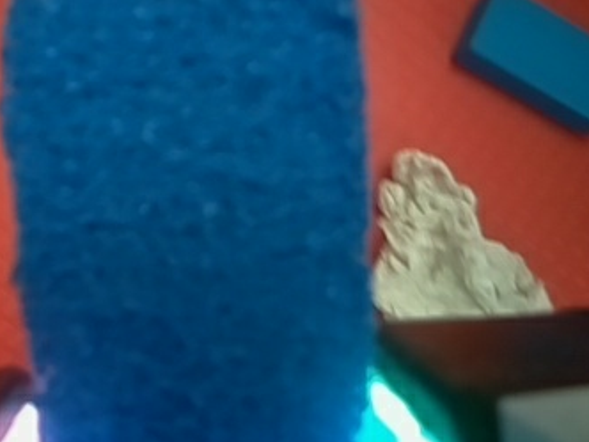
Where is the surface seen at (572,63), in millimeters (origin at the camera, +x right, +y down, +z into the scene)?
(104, -59, 227)

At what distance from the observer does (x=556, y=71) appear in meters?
0.226

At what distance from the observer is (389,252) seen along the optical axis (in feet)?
0.698

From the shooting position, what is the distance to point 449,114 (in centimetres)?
23.0

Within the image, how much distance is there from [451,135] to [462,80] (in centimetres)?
2.2

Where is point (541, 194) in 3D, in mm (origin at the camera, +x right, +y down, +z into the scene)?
(94, -10, 236)

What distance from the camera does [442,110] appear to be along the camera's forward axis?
0.754ft

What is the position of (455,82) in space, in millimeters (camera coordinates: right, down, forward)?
(61, -53, 231)

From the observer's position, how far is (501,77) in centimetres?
22.8

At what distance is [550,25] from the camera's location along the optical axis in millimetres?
226

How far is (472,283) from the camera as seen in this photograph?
21.0 cm

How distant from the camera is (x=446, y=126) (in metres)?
0.230

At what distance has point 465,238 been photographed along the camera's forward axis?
0.214 meters

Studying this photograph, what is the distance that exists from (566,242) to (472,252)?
0.162ft
